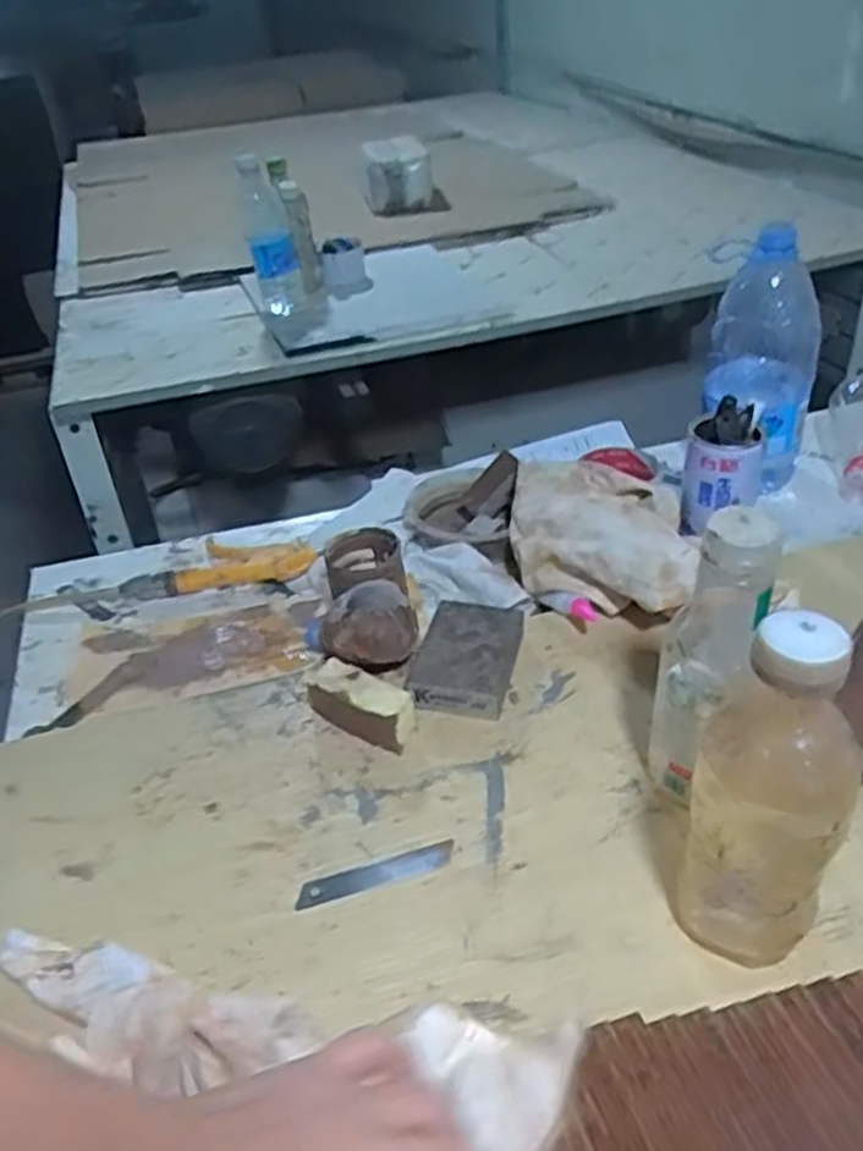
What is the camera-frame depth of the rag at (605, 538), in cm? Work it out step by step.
Edges: (510, 545), (697, 545)
Physical size across the line of sight ≈ 15.9 cm
Apparent size = 697 - 510 = 187 px
Focal length ≈ 880 px
Depth = focal length × physical size / apparent size = 880 × 15.9 / 187 = 74.8 cm
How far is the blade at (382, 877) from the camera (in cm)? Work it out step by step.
Edges: (297, 898), (451, 852)
Physical size across the line of sight ≈ 9.9 cm
Apparent size = √((451 - 297)² + (898 - 852)²) = 161 px
Depth = focal length × physical size / apparent size = 880 × 9.9 / 161 = 54.1 cm
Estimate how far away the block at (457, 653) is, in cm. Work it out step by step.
Edges: (476, 604), (454, 715)
Physical size across the line of sight ≈ 8.6 cm
Apparent size = √((476 - 454)² + (715 - 604)²) = 113 px
Depth = focal length × physical size / apparent size = 880 × 8.6 / 113 = 67.0 cm
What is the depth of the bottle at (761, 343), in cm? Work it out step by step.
Edges: (801, 260), (763, 493)
Physical size across the line of sight ≈ 22.5 cm
Apparent size = √((801 - 763)² + (493 - 260)²) = 236 px
Depth = focal length × physical size / apparent size = 880 × 22.5 / 236 = 83.9 cm
